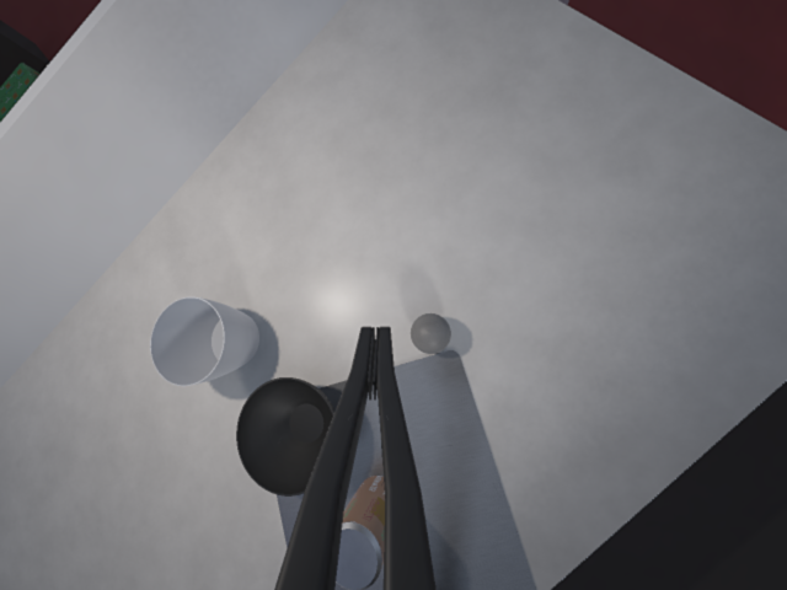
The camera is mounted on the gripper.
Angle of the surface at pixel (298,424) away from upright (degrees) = 90
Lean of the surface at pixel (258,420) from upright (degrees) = 38
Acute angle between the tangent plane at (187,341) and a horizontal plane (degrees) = 79
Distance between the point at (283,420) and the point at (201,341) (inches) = 7.8
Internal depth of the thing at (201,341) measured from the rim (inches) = 3.7
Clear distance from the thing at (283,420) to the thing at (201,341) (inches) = 2.0
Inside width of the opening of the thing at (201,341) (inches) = 4.8
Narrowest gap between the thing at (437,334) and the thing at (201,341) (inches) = 9.9
